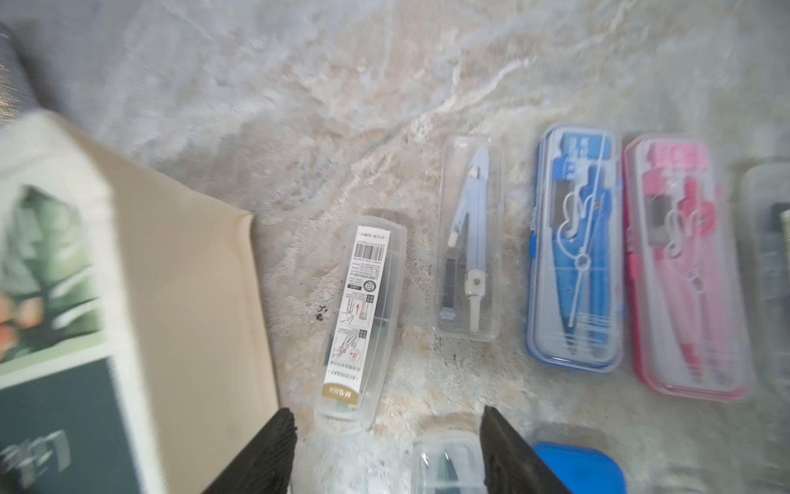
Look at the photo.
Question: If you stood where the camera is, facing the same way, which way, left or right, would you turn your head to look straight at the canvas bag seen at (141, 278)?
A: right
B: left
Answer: B

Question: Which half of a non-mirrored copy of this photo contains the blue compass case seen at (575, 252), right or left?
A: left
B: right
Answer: B

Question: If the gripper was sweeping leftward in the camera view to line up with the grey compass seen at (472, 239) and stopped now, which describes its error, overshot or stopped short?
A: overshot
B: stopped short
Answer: A

